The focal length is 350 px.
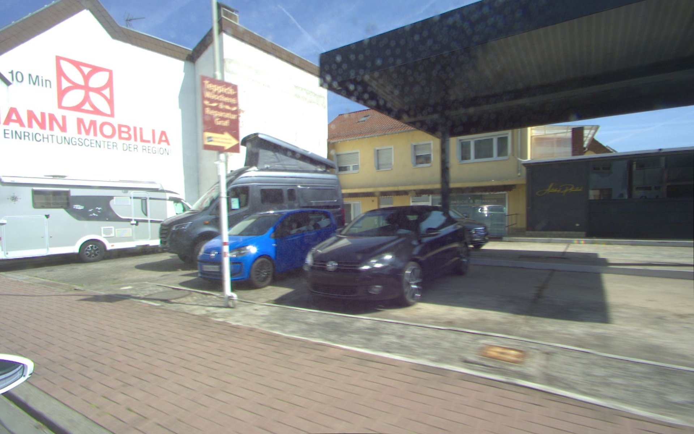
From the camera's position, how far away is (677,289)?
18.8 feet

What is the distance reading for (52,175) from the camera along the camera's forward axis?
13.3 meters

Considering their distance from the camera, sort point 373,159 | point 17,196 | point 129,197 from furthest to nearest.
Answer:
point 373,159 → point 129,197 → point 17,196

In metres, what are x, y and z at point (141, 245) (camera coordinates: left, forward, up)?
(8.09, 13.97, -0.82)

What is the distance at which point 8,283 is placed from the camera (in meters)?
8.51

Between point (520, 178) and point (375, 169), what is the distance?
9.45 m

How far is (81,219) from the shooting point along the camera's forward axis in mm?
12376

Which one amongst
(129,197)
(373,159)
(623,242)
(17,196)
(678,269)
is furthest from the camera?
(373,159)

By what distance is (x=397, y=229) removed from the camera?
6115mm

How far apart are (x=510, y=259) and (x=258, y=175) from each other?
7.70 metres

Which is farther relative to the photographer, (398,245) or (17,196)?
(17,196)

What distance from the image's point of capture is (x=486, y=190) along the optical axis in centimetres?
1749

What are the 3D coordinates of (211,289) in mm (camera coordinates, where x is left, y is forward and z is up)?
(2693, 7009, -1249)

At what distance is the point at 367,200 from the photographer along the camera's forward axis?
73.4 feet

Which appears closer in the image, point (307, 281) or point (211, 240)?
point (307, 281)

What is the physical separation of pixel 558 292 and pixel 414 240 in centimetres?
250

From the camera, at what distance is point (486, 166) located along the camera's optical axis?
18237mm

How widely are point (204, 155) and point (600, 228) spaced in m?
13.7

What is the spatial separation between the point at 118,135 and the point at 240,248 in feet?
41.2

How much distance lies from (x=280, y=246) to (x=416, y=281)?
3.20m

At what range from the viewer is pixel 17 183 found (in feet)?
36.2

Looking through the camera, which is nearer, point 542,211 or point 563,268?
point 563,268

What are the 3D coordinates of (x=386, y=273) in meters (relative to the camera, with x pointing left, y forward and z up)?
(-0.64, 5.83, -0.78)
